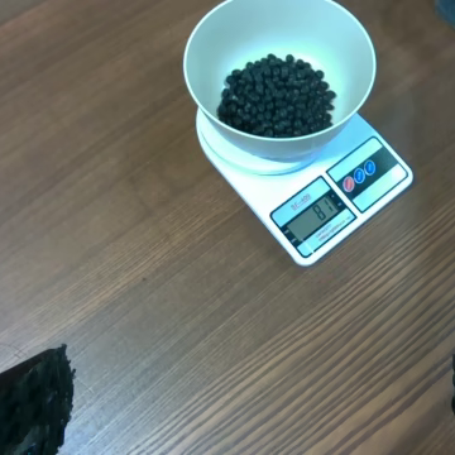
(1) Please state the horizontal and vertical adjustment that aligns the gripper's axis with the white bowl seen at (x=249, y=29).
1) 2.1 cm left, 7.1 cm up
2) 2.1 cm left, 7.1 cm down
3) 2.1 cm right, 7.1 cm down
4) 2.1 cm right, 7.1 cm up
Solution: 1)
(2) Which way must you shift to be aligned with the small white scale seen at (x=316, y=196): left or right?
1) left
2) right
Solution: 2)
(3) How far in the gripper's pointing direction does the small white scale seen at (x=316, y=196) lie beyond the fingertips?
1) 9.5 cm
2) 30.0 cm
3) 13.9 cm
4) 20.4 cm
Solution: 2)
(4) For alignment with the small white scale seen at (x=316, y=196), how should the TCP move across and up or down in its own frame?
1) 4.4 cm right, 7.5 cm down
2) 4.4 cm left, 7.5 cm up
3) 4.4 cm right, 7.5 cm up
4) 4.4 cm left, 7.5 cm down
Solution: 1)
